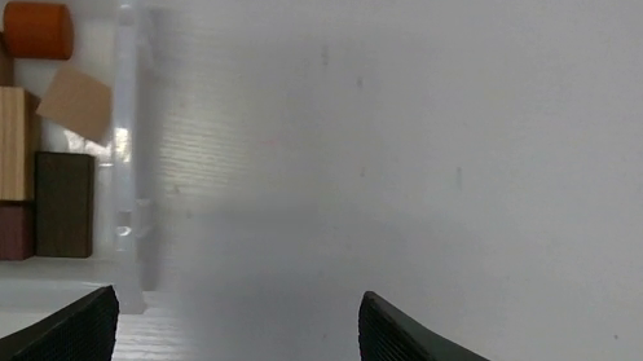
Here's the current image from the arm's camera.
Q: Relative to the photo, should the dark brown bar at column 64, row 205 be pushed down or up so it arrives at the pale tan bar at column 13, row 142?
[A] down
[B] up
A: B
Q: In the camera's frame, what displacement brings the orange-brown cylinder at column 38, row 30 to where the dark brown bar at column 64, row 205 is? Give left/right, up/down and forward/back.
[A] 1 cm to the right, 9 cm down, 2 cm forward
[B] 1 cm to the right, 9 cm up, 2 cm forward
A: A
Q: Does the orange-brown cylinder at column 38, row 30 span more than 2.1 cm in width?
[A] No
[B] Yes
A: B
